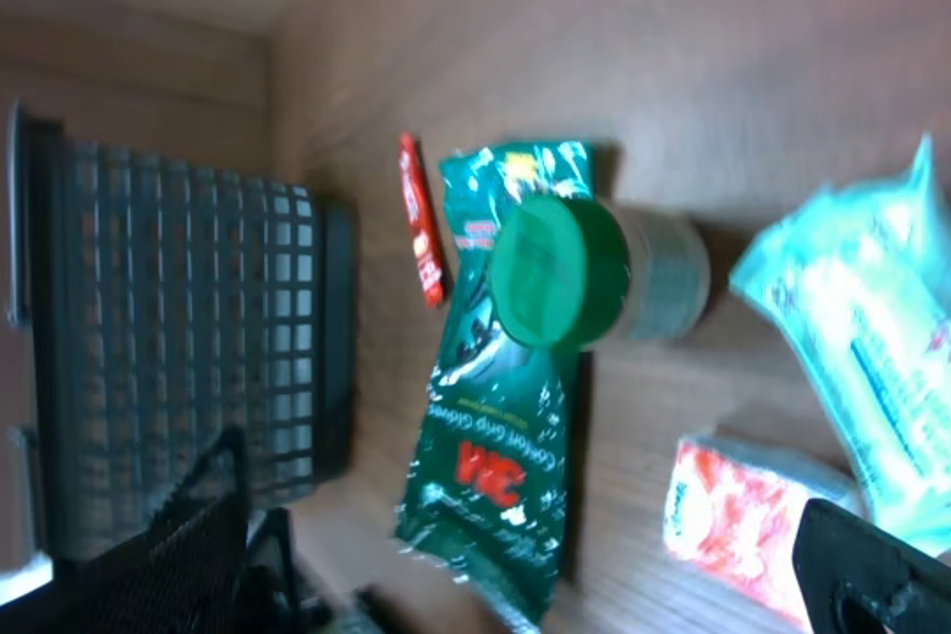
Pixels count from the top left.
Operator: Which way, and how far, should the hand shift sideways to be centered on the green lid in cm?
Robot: right by 1.4
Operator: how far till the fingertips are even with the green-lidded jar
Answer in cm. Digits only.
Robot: 13.3
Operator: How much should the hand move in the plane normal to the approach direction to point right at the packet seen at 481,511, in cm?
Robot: left by 2.8 / down by 20.6
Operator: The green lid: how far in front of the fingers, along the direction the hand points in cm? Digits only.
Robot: 14.2
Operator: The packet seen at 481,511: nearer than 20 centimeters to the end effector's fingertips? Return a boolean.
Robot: False
